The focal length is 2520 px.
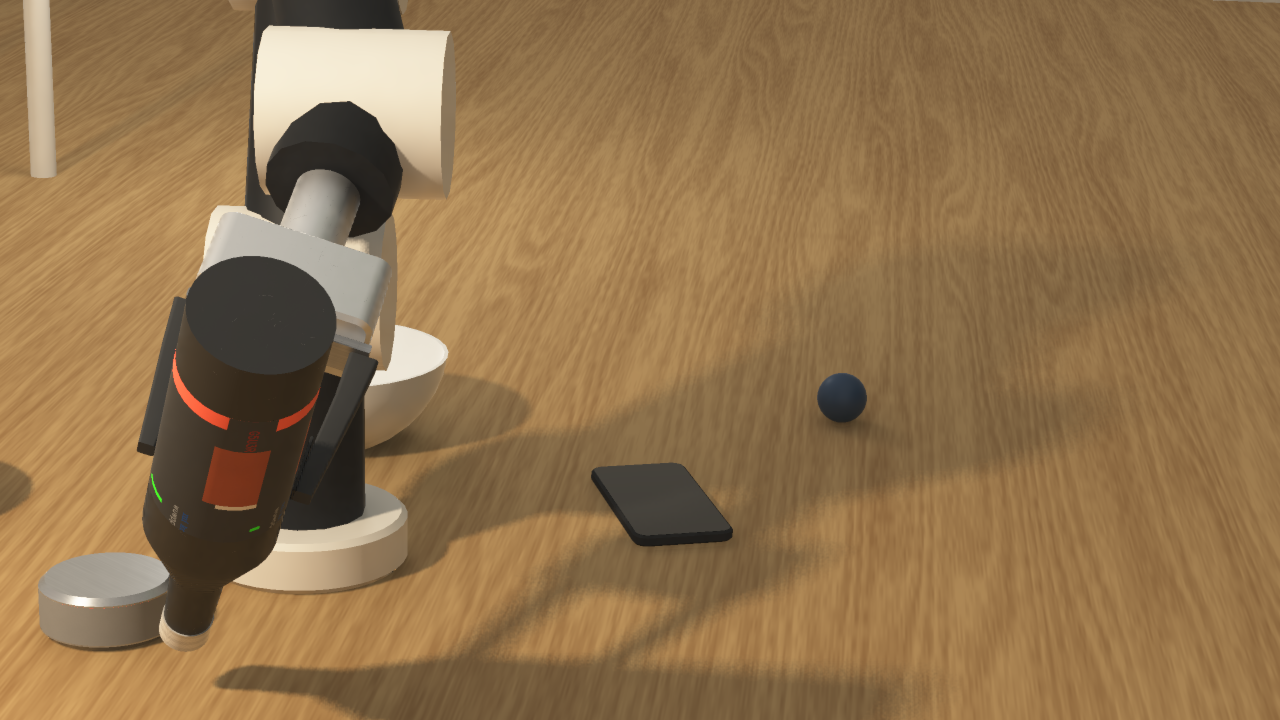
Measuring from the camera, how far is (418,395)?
6.221 ft

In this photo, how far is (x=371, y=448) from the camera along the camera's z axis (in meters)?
1.934

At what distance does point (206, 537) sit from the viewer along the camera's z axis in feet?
4.436

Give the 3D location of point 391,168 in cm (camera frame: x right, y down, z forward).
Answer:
(-15.0, -11.6, 152.5)

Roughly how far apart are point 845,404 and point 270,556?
54.9 centimetres

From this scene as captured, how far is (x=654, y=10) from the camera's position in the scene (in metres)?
3.985

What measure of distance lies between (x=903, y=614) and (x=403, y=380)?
1.450ft

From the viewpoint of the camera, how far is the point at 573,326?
7.440 ft

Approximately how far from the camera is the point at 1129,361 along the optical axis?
7.246 feet

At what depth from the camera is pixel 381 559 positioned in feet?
5.481

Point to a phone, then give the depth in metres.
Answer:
[661, 504], 1.808 metres

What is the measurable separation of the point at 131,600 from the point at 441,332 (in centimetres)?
72.2

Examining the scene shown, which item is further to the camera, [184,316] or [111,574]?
[111,574]

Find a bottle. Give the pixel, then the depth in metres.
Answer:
(232, 430), 1.279 metres

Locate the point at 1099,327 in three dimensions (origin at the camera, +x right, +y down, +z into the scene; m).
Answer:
(0.421, -0.030, 2.310)

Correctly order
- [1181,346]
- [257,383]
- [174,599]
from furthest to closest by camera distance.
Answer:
[1181,346] > [174,599] > [257,383]

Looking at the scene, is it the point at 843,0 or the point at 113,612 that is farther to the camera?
the point at 843,0

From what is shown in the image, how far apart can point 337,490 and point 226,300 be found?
16.48 inches

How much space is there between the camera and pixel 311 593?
165.2 cm
